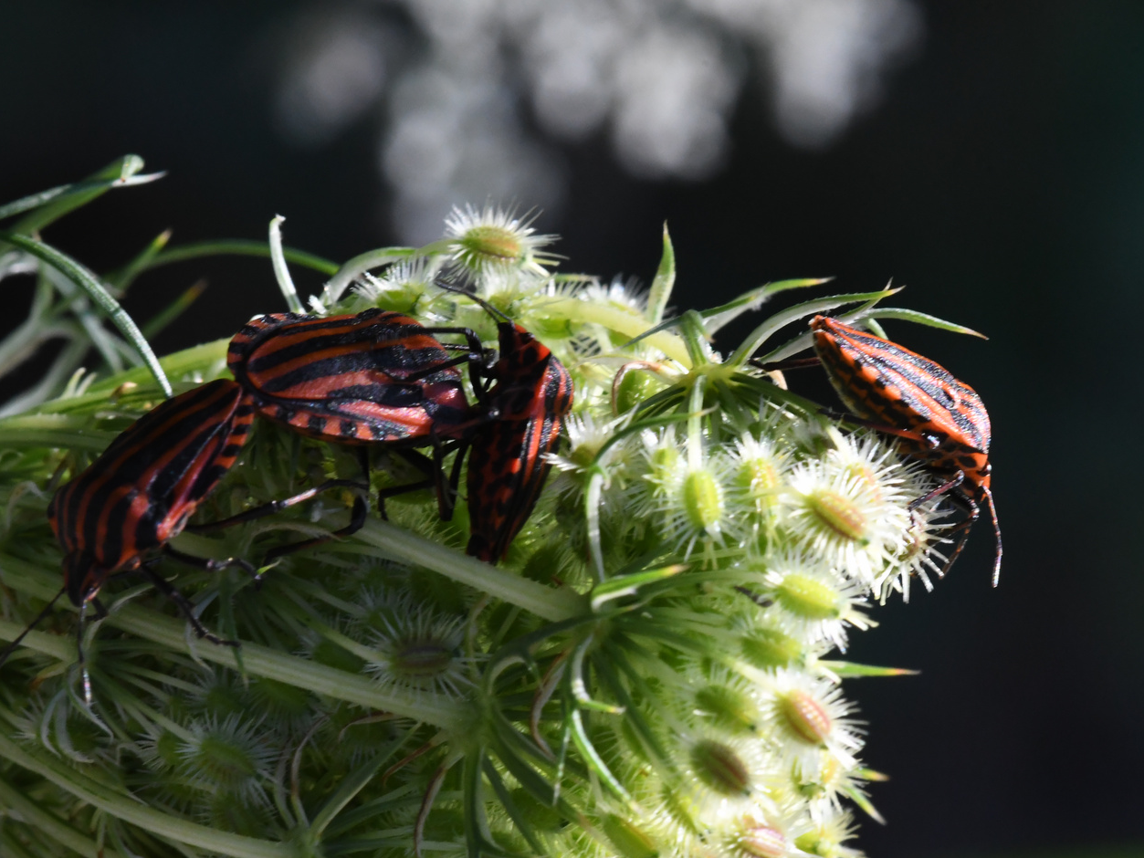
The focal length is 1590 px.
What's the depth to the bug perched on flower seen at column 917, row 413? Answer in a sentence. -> The depth of the bug perched on flower seen at column 917, row 413 is 0.062 meters.
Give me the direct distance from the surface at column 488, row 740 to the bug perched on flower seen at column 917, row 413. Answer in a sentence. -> Taking depth into account, the surface at column 488, row 740 and the bug perched on flower seen at column 917, row 413 are 0.021 meters apart.
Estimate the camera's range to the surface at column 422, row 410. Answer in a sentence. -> The estimated depth of the surface at column 422, row 410 from the camera is 0.060 meters.
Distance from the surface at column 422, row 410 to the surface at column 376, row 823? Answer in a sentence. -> The distance of the surface at column 376, row 823 from the surface at column 422, row 410 is about 0.017 meters.
